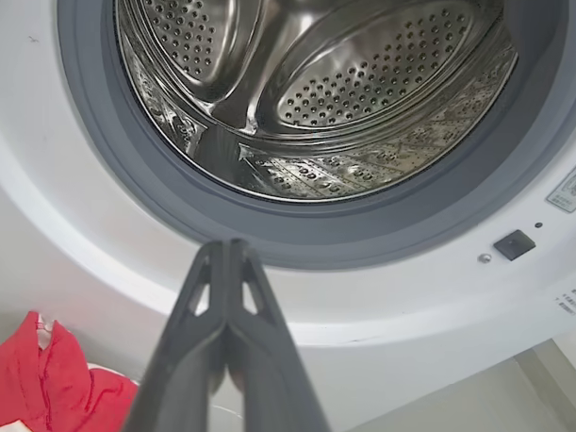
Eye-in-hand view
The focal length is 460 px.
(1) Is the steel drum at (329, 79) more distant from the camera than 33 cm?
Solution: yes
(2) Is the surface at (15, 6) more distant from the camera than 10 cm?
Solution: yes
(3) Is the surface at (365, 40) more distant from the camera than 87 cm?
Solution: no
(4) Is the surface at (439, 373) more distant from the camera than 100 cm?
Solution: no
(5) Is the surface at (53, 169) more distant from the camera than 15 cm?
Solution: yes
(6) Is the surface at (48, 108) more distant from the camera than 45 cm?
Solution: no
